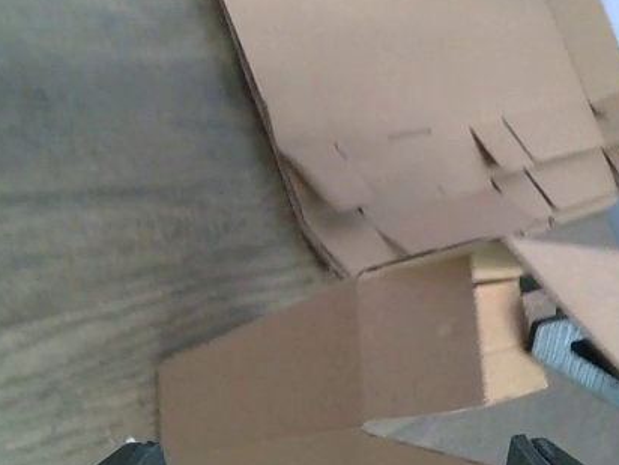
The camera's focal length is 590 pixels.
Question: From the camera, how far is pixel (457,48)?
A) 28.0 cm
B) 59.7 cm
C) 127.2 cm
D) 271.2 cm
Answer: B

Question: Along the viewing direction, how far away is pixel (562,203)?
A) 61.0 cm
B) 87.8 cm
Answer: A

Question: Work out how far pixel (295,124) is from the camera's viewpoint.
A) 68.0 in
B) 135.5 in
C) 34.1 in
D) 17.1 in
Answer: D

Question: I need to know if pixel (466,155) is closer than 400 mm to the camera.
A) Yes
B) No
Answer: B

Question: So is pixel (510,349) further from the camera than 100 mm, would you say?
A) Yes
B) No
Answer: A

